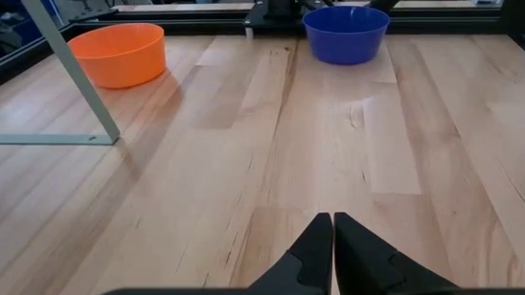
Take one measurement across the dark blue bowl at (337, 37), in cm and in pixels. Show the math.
Real size ≈ 10.2 cm
Edge pixels: (307, 34), (383, 34)
Apparent size = 383 − 307 = 76 px
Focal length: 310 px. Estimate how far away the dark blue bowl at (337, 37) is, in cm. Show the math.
Distance = focal length × real size ÷ apparent size = 310 × 10.2 ÷ 76 = 41.6 cm
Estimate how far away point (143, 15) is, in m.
0.56
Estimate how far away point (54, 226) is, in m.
0.24
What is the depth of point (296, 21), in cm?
49.4
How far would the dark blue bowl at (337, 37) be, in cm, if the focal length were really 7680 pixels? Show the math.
Distance = focal length × real size ÷ apparent size = 7680 × 10.2 ÷ 76 = 1030.7 cm
